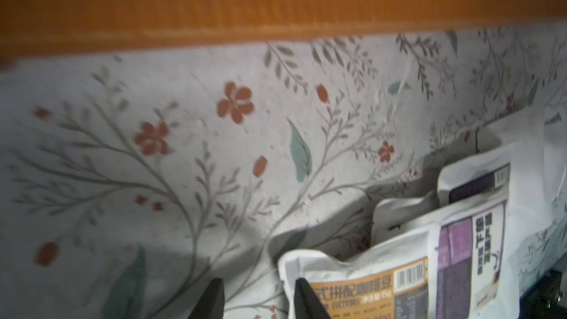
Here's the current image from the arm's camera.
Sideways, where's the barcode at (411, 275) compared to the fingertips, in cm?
It's 8.4 cm right.
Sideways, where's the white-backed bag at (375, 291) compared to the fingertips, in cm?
It's 6.1 cm right.
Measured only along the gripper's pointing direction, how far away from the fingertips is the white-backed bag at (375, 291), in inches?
About 0.4 in.
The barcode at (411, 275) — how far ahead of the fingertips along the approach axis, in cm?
1.8 cm more.
